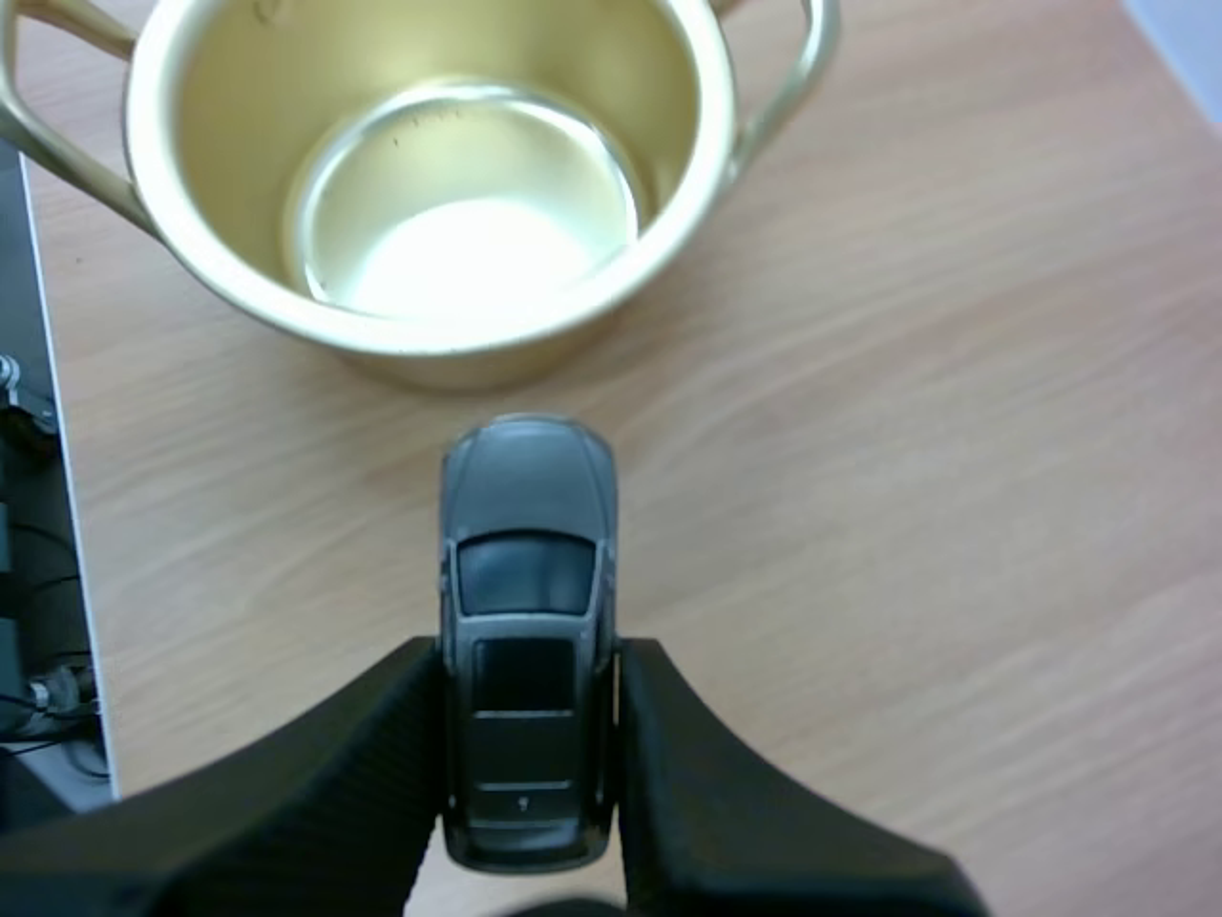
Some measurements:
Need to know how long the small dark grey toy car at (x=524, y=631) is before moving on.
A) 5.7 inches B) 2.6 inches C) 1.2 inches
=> B)
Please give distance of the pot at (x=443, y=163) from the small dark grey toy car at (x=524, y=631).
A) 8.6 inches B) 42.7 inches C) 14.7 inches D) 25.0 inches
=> A)
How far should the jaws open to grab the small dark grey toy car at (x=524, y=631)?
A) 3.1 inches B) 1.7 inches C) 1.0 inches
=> C)
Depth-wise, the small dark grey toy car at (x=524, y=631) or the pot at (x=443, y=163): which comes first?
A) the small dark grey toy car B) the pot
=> A)
